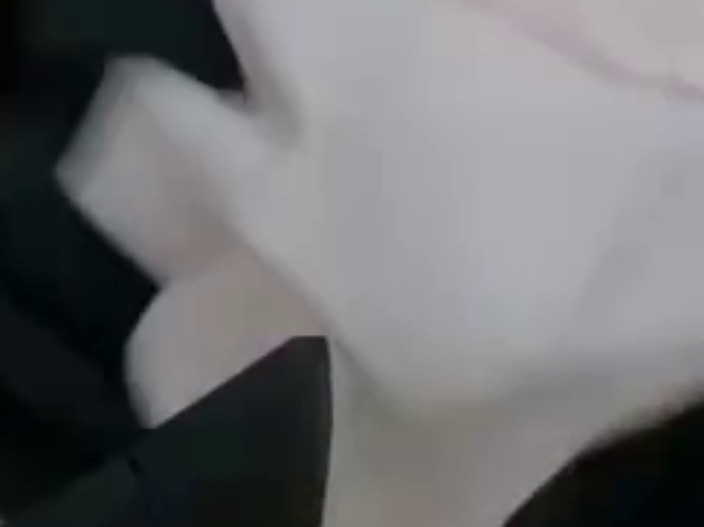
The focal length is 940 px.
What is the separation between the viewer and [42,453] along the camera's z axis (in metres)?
0.23

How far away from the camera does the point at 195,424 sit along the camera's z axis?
83 millimetres

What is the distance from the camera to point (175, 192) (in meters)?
0.22

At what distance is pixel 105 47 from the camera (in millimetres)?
226

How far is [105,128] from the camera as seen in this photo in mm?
225

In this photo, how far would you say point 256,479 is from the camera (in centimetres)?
7.9

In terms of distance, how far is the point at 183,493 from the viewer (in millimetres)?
71

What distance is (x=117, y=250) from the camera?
22.6 cm

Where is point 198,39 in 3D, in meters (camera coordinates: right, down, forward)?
(-0.036, -0.053, 0.225)

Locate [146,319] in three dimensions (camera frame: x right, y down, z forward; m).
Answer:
(-0.047, 0.013, 0.225)

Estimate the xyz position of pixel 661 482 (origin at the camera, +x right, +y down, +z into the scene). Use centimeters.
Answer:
(8.6, 6.0, 25.7)

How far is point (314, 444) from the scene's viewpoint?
97 millimetres
